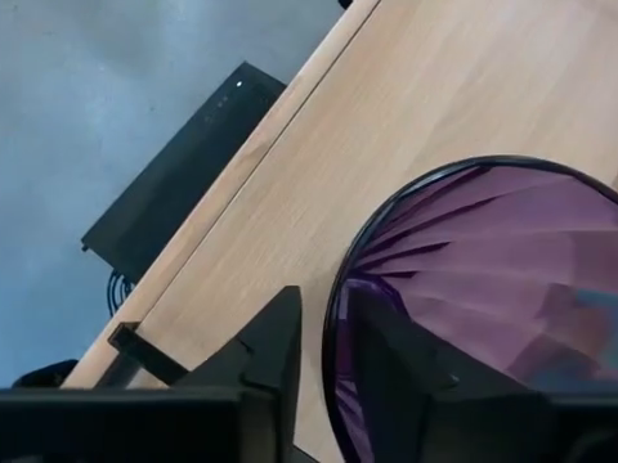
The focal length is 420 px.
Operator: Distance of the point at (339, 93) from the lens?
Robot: Its depth is about 10.4 inches.
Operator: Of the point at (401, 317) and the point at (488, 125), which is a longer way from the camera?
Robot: The point at (488, 125) is further.
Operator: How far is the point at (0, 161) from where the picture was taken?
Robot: It's 47.1 inches away.
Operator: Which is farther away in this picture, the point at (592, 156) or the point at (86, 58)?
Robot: The point at (86, 58) is the more distant one.
